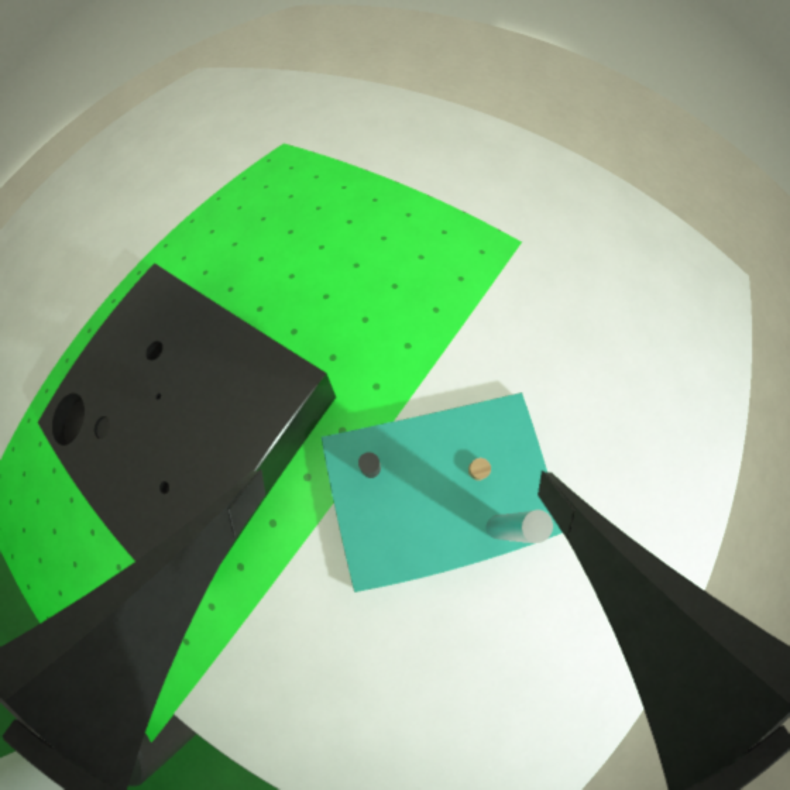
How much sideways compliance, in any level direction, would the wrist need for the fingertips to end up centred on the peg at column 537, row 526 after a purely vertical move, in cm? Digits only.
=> 6
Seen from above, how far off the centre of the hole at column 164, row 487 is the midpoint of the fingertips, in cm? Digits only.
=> 14
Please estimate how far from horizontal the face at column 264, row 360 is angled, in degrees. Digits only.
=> 0
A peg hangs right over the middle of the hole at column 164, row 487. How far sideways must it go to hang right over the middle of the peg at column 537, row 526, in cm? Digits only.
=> 20
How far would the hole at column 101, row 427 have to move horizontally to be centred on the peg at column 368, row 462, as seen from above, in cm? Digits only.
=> 18
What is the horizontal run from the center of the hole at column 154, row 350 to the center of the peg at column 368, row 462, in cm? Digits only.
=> 16
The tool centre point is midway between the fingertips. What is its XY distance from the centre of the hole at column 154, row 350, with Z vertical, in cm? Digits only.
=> 19
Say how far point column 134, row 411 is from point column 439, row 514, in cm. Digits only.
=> 20
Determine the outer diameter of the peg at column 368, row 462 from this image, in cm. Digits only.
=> 1
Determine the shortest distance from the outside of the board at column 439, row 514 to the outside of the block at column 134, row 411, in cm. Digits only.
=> 1
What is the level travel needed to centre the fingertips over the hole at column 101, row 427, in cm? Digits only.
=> 20
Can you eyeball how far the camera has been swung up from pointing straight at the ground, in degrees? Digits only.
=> 20
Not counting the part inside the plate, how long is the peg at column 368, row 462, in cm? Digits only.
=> 2
